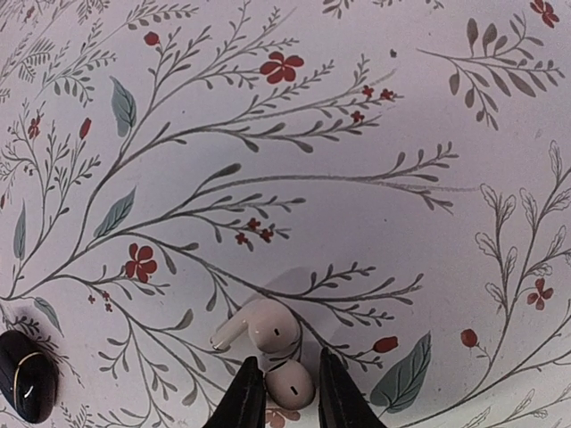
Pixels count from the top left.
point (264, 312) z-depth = 9.6 centimetres.
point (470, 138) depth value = 8.9 centimetres.
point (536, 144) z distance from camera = 8.4 centimetres.
